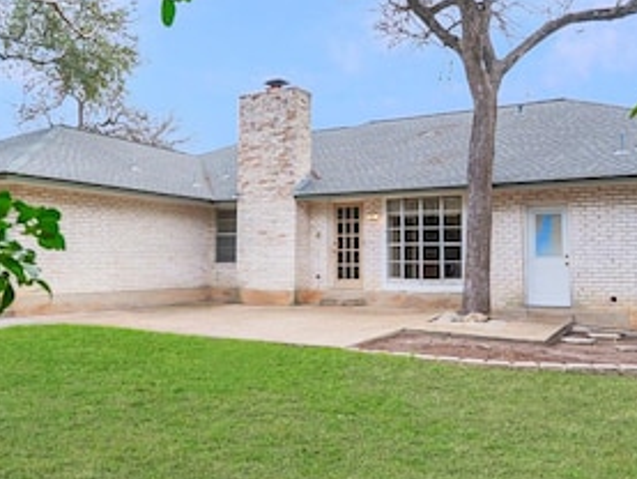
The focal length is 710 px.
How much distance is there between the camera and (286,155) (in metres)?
16.1

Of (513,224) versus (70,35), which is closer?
(513,224)

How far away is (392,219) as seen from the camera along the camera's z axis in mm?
15261

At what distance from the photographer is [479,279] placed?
1231 cm

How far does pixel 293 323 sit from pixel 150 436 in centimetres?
689

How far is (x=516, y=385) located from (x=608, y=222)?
264 inches

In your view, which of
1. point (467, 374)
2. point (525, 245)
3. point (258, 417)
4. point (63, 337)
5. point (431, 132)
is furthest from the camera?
point (431, 132)

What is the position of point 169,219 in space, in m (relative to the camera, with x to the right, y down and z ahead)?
(-3.44, -0.47, 16.33)

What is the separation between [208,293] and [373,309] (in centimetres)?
450

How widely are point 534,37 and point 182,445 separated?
10.8 m

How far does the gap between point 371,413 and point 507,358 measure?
312 centimetres

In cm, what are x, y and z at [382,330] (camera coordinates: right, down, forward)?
(100, 139, 1102)

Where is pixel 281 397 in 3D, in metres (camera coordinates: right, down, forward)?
(-0.33, 1.43, 6.56)

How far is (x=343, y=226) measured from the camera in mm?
15922

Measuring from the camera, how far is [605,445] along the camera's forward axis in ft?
17.2

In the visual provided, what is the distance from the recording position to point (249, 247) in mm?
16392

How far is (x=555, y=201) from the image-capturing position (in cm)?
1332

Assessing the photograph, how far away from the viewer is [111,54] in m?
19.6

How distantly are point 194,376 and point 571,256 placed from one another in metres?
8.36

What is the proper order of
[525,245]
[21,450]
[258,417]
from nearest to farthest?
1. [21,450]
2. [258,417]
3. [525,245]

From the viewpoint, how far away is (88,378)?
7085mm

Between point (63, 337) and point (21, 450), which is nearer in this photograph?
point (21, 450)

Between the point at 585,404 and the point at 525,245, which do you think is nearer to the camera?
the point at 585,404
